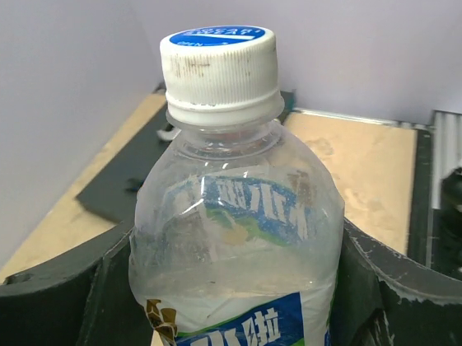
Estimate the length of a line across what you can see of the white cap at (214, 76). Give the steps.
Actual size ~ 2.8 cm
Opposite edges: (166, 83), (277, 69)
Size in pixels = sqrt((277 - 166)**2 + (83 - 69)**2) = 112 px
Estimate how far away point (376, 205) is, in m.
0.67
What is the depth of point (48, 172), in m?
0.73
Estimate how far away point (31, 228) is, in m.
0.71
